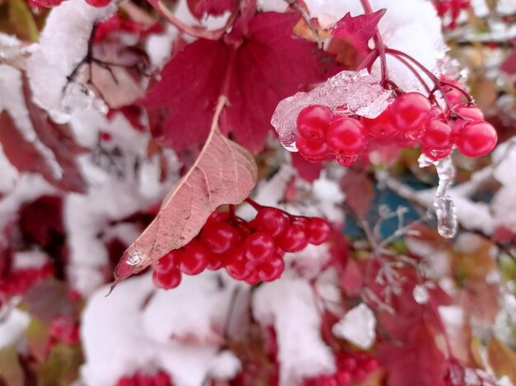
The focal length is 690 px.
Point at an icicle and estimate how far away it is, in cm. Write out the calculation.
Pixel: (443, 196)
Opposite edges: (438, 160), (449, 237)
Span in the image = √((449 - 438)² + (237 - 160)²) = 78 px
Actual span ≈ 1.9 cm
Depth = focal length × actual span / span in the image = 690 × 1.9 / 78 = 16.8 cm
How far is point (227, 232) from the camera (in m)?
0.170
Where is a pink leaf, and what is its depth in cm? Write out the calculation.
Pixel: (236, 78)
Opposite edges: (154, 129), (314, 44)
Span in the image = √((314 - 154)² + (129 - 44)²) = 181 px
Actual span ≈ 5.2 cm
Depth = focal length × actual span / span in the image = 690 × 5.2 / 181 = 19.8 cm
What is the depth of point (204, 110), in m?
0.202
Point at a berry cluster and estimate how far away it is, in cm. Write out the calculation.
Pixel: (396, 129)
Opposite edges: (299, 134), (490, 125)
Span in the image = √((490 - 299)² + (134 - 125)²) = 191 px
Actual span ≈ 4.1 cm
Depth = focal length × actual span / span in the image = 690 × 4.1 / 191 = 14.8 cm
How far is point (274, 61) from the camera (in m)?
0.192
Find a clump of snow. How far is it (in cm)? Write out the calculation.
Pixel: (333, 97)
Opposite edges: (270, 122), (380, 86)
Span in the image = √((380 - 270)² + (122 - 86)²) = 116 px
Actual span ≈ 2.6 cm
Depth = focal length × actual span / span in the image = 690 × 2.6 / 116 = 15.5 cm
